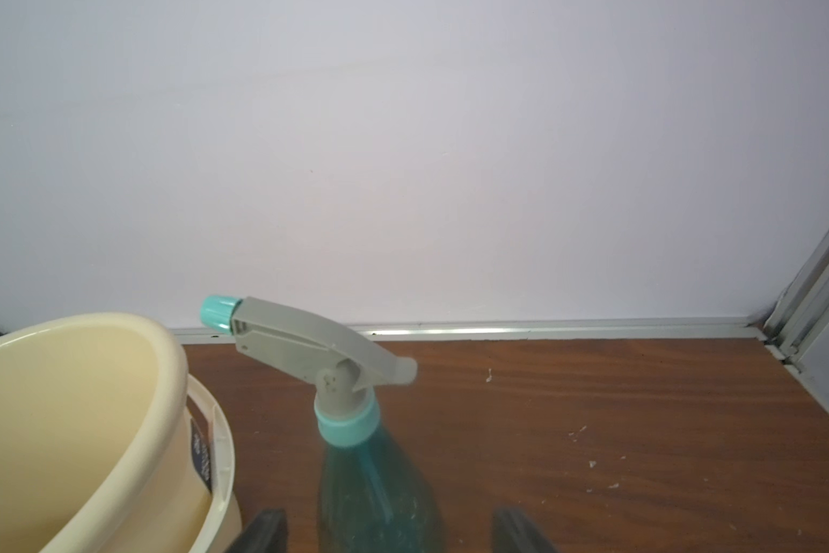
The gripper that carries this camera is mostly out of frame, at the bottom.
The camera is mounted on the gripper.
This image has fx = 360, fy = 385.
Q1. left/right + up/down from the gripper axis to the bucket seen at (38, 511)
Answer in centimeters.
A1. 26.9 cm left, then 16.7 cm down

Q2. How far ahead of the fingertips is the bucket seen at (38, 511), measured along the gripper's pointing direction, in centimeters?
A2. 13.0 cm

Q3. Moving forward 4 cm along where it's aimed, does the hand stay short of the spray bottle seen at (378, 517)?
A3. yes

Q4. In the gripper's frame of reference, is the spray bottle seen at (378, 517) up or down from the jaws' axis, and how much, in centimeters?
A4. 9.6 cm down

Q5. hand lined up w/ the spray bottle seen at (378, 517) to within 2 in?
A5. no

